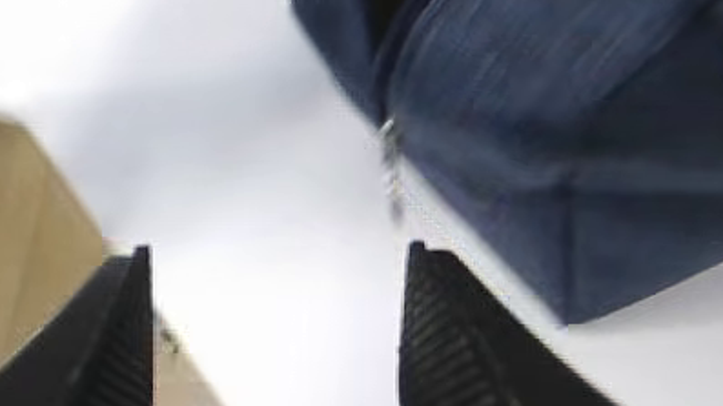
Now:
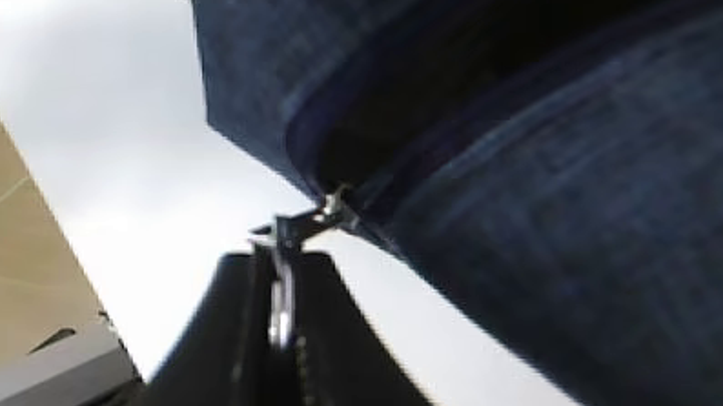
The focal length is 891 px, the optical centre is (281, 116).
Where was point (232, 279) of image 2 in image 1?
on the gripper
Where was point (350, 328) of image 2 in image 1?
on the gripper
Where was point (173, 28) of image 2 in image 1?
[165, 145]
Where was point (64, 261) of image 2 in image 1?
out of view
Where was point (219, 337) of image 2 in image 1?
on the gripper
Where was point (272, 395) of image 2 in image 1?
on the gripper
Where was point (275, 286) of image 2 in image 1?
on the gripper
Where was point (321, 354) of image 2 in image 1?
on the gripper
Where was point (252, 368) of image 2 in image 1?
on the gripper
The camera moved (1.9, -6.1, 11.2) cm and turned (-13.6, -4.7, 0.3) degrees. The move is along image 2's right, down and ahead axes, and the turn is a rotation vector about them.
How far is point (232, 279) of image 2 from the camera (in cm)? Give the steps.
Match in image 1: it moves with the camera, so can't triangulate
Estimated depth: about 10.4 cm
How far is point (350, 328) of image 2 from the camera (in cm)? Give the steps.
Match in image 1: it moves with the camera, so can't triangulate
Estimated depth: about 9.4 cm
